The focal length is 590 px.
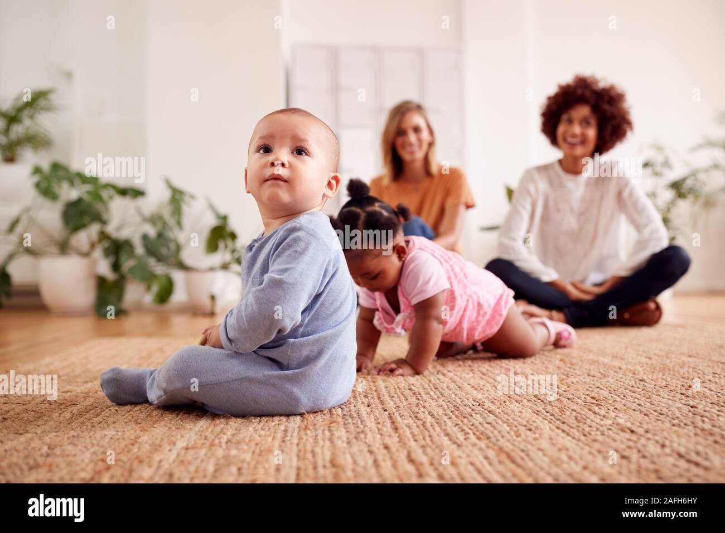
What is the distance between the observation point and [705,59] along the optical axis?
4.53 meters

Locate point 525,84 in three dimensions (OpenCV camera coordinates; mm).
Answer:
(1176, -1313, 4254)

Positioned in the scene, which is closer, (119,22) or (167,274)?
(167,274)

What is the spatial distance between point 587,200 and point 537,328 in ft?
3.14

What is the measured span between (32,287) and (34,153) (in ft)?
3.07

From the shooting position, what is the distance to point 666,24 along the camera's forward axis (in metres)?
4.51

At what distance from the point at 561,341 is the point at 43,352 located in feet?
5.12

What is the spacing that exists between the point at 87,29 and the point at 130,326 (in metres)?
2.51

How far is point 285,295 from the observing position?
88cm

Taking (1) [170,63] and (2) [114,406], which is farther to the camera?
(1) [170,63]

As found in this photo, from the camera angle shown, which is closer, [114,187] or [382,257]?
[382,257]

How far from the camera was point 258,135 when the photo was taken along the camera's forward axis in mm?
988

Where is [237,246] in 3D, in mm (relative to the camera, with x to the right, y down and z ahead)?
(-789, -125, 3734)

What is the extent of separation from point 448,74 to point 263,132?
3.37m

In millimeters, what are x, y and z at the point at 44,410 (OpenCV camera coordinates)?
(-545, 246, 1011)

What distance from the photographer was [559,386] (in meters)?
1.15

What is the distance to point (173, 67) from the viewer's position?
3850 millimetres

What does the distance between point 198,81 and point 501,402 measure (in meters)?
3.44

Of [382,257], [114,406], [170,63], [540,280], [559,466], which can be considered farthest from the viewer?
[170,63]

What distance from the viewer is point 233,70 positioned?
3861 mm

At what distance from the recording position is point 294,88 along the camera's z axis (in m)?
3.94

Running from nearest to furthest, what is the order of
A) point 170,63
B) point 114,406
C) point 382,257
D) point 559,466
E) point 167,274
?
point 559,466, point 114,406, point 382,257, point 167,274, point 170,63

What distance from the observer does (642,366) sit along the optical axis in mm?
1343
